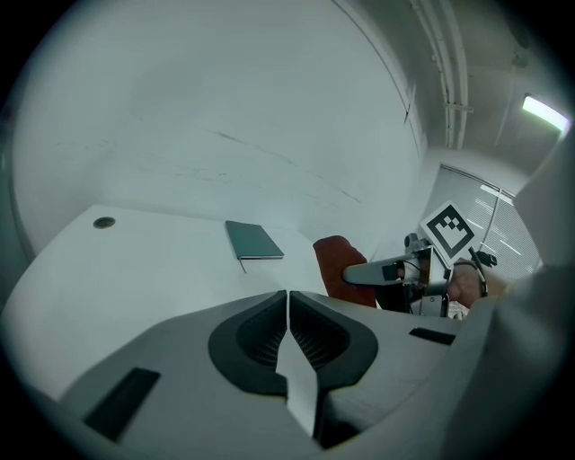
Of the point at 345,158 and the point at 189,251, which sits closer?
the point at 189,251

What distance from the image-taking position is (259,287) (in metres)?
0.290

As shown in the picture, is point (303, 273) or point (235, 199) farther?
point (235, 199)

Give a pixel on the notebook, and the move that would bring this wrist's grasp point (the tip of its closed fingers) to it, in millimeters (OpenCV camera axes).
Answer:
[253, 242], offset (-123, -10, 334)

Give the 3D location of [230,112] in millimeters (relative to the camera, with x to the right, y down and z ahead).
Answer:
(-203, -409, 367)

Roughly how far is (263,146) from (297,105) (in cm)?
24.8

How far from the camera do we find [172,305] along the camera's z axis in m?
0.166

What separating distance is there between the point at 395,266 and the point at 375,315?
0.118 meters

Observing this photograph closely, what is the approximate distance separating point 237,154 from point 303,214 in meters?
0.448

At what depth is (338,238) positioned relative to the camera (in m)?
0.234

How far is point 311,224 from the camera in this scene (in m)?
0.824

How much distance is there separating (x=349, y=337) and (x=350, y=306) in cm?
2.9

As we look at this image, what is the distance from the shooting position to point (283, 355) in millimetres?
172

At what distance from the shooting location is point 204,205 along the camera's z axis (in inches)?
18.33

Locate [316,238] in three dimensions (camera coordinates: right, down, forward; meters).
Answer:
(0.193, 0.063, 0.910)

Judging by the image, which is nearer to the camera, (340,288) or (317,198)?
(340,288)

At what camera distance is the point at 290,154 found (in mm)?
559

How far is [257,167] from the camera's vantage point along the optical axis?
1.684 feet
